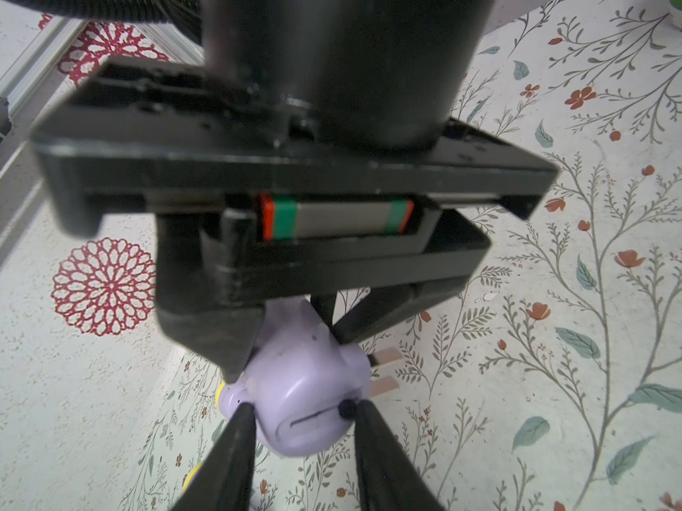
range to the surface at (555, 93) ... 27.8 cm
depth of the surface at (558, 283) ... 21.5 cm
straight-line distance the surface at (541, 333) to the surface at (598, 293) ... 4.0 cm
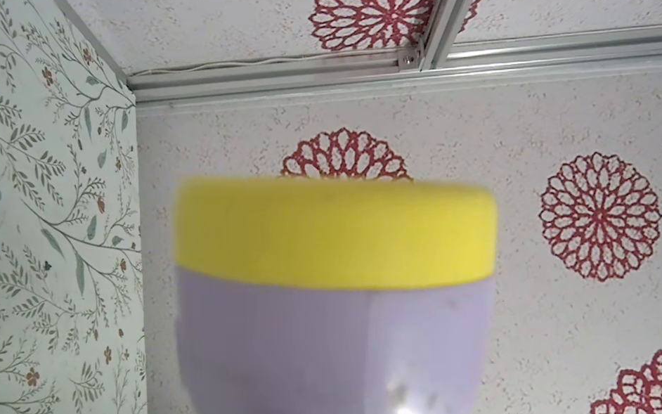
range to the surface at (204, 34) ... 62.6 cm
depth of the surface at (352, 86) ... 69.9 cm
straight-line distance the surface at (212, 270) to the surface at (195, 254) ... 0.4 cm
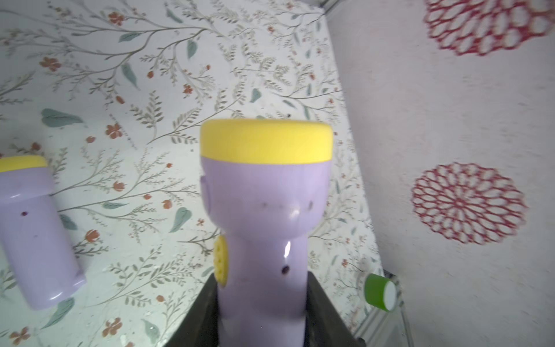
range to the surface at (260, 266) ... 6.5 cm
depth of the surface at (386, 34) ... 46.5 cm
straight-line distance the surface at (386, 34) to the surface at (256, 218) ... 59.6 cm
